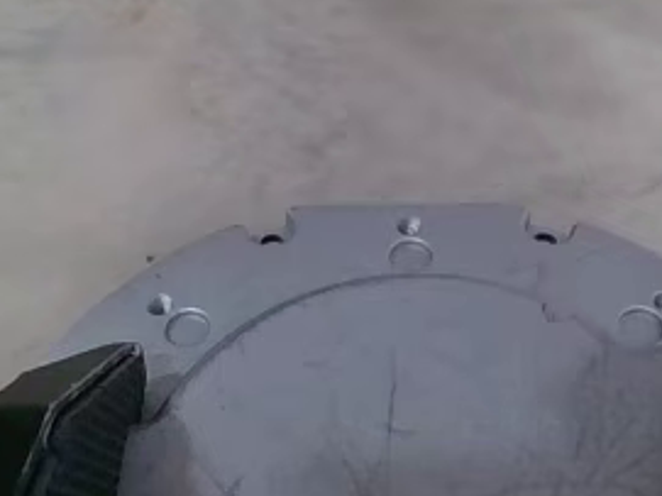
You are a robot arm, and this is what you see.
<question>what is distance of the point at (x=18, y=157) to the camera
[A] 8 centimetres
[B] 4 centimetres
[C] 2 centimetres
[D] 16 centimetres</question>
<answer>D</answer>
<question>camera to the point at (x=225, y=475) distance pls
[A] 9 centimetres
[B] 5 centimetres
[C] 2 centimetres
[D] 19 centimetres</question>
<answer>A</answer>
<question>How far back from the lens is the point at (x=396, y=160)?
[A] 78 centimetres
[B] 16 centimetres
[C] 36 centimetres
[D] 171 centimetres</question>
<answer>B</answer>
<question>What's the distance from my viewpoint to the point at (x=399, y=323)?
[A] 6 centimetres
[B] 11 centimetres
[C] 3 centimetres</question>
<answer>B</answer>
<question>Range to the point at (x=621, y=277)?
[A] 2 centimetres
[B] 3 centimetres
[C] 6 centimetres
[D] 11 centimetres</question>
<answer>D</answer>
